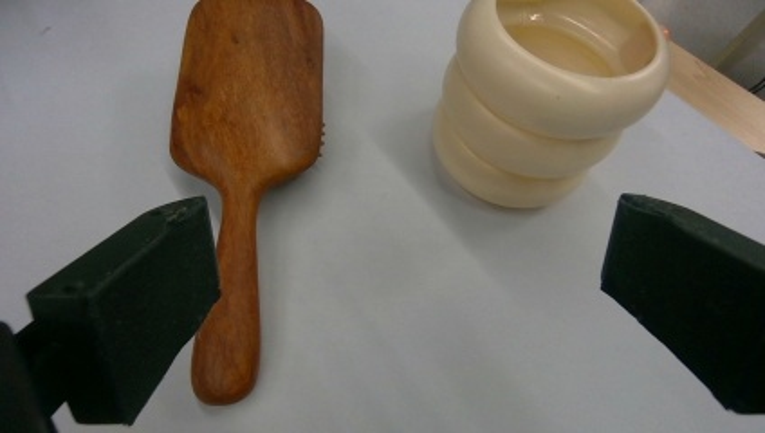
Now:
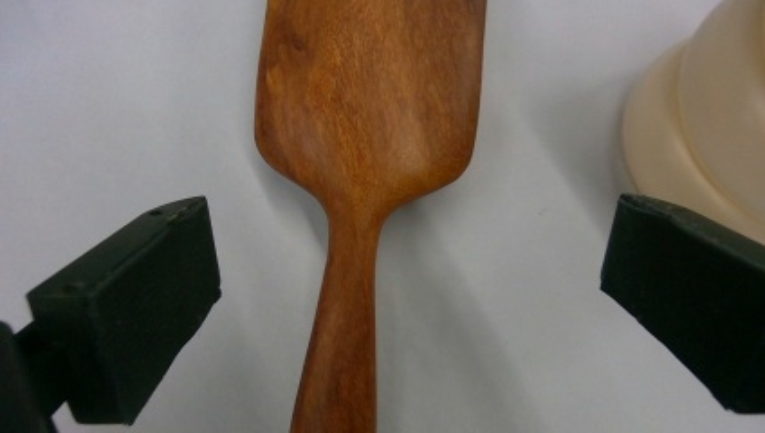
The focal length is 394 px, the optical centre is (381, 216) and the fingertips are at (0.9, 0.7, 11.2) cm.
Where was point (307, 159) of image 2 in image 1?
[204, 158]
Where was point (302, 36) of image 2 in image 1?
[200, 87]
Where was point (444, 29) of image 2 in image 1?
[292, 77]
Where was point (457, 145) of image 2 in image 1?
[305, 143]
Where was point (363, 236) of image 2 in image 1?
[244, 204]
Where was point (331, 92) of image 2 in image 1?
[219, 116]
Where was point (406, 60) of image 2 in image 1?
[268, 94]
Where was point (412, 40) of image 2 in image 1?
[271, 83]
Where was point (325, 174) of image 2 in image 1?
[216, 165]
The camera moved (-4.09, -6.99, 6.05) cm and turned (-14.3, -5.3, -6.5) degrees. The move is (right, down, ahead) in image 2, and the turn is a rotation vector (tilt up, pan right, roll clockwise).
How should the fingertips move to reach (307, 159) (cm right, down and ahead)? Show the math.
In image 1: (204, 158)
Lens distortion: small
Corrected for the turn = (204, 158) rotated by (14.3, 5.3, 6.5) degrees = (248, 37)
Shift in y = 37 - 159 = -122 px
Pixels from centre = 37 - 216 = -179 px
Depth = (focal length · move down - pixels from centre · move ahead) / shift = (394 · (-6.99) - (-179) · 6.05) / (-122) = (-2754.06 - (-1082.95)) / (-122) = -1671.11 / (-122) = 13.7 cm
Right of the camera = (x - centre x) · depth / focal length = (307 - 381) · 13.7 / 394 = -2.6 cm
Down from the camera = (y - centre y) · depth / focal length = (159 - 216) · 13.7 / 394 = -2.0 cm
From the fingertips = (right, down, depth) - fingertips = (-2.6, -2.0, 13.7) - (0.9, 0.7, 11.2) = (-3.5, -2.7, 2.5) cm
Would closing now pinch that exact spot? no
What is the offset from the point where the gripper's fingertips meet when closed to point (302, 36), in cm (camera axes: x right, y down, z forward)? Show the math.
In image 1: (200, 87)
Lens distortion: small
Corrected for the turn = (200, 87) rotated by (14.3, 5.3, 6.5) degrees = (245, -47)
Shift in y = -47 - 36 = -83 px
Pixels from centre = -47 - 216 = -263 px
Depth = (focal length · move down - pixels from centre · move ahead) / shift = (394 · (-6.99) - (-263) · 6.05) / (-83) = (-2754.06 - (-1591.15)) / (-83) = -1162.91 / (-83) = 14.0 cm
Right of the camera = (x - centre x) · depth / focal length = (302 - 381) · 14.0 / 394 = -2.8 cm
Down from the camera = (y - centre y) · depth / focal length = (36 - 216) · 14.0 / 394 = -6.4 cm
From the fingertips = (right, down, depth) - fingertips = (-2.8, -6.4, 14.0) - (0.9, 0.7, 11.2) = (-3.7, -7.1, 2.8) cm
Would closing now pinch that exact spot? no
